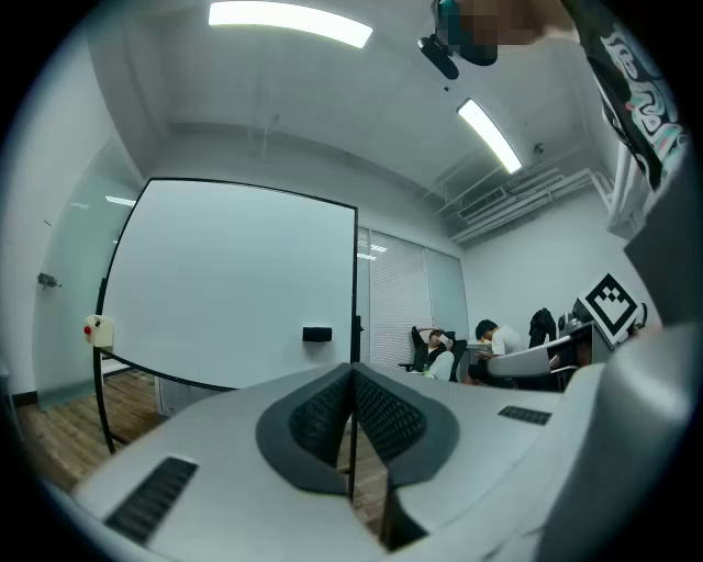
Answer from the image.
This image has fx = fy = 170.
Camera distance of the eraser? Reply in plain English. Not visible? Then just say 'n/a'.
Close to 58 centimetres.
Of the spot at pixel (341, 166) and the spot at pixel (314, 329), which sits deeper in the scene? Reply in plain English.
Farther: the spot at pixel (341, 166)
